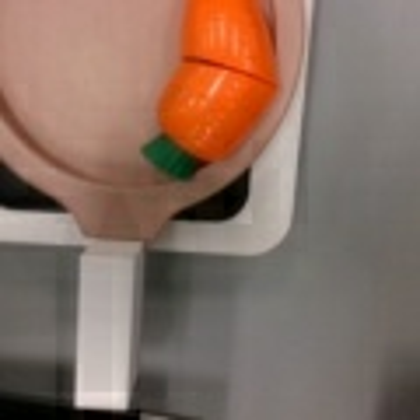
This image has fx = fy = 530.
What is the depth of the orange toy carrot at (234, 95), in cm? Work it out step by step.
Physical size ≈ 3.4 cm
Edges: (174, 77), (268, 106)
Apparent size = √((268 − 174)² + (106 − 77)²) = 98 px
Depth = focal length × physical size ÷ apparent size = 530 × 3.4 ÷ 98 = 18.4 cm
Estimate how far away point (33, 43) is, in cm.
21.4
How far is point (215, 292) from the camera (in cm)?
27.1
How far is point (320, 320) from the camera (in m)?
0.275
